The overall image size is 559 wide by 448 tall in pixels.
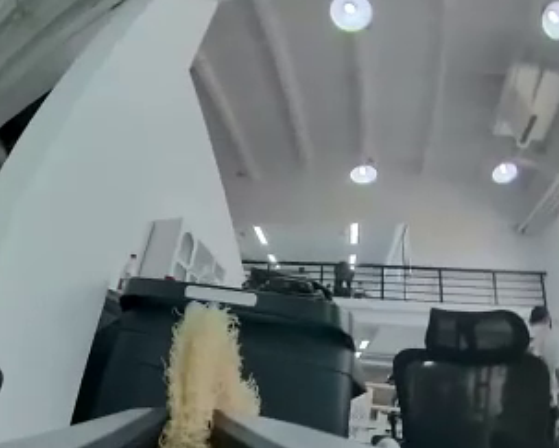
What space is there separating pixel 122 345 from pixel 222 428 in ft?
1.726

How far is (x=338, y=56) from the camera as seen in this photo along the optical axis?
4519mm

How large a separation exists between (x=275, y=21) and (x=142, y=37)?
14.188ft

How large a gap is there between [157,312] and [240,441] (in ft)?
1.636

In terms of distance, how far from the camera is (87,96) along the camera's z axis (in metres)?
0.437

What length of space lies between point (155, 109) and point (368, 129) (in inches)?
220.70

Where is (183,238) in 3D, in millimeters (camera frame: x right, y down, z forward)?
(-721, 101, 2035)

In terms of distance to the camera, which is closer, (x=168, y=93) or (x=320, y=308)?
(x=320, y=308)

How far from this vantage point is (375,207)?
254.22 inches

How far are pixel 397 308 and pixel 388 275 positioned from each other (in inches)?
29.70

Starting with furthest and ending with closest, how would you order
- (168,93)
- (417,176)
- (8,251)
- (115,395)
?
(417,176) > (168,93) > (115,395) > (8,251)

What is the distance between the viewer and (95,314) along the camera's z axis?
1.396 ft

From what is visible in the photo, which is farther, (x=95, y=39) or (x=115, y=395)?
(x=95, y=39)

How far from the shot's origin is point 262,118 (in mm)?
5581

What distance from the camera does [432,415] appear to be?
686 mm

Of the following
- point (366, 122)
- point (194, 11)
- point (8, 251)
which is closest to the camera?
point (8, 251)

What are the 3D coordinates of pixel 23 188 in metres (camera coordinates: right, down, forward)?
(-0.383, -0.072, 0.314)

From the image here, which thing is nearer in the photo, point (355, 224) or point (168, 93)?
point (168, 93)

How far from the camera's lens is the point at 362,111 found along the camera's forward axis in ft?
17.494

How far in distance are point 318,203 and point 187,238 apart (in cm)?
488.2

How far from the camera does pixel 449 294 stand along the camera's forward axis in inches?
228.12

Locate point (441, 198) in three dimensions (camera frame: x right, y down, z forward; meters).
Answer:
(3.623, -0.637, 6.274)

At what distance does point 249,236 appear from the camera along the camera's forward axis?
277.58 inches
